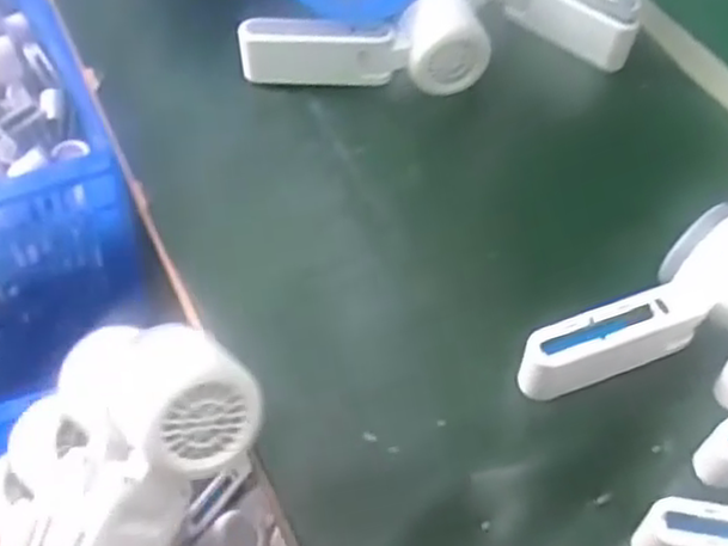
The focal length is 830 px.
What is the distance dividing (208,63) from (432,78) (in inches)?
6.28

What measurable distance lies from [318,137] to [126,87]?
0.445 feet

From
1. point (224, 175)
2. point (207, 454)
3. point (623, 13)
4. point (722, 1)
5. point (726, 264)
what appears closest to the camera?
point (207, 454)

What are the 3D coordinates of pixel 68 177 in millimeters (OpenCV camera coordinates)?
(-363, -118, 1025)

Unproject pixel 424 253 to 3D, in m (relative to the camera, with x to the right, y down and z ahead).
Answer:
(0.037, -0.012, 0.507)

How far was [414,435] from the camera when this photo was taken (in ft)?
1.38

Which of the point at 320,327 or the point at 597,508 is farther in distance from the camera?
the point at 320,327

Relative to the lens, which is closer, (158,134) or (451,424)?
(451,424)

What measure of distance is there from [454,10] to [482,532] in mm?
337

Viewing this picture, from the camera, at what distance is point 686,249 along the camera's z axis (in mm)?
463

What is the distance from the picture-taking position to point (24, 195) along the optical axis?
99.0 centimetres

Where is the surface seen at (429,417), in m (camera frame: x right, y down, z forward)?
(0.034, 0.074, 0.426)

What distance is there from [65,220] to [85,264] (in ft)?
0.26

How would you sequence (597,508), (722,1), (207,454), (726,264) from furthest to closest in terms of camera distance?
(722,1) → (726,264) → (597,508) → (207,454)

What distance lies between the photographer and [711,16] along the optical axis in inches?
56.55

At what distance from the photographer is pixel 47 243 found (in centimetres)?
103.6

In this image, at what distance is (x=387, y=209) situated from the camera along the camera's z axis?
0.52 meters

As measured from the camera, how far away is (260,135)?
1.806 ft

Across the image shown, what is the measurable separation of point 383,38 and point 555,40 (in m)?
0.14

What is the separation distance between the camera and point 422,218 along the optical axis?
1.701 feet

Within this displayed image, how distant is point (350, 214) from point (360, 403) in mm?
134

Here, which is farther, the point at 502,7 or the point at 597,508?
the point at 502,7

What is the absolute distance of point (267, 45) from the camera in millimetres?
554
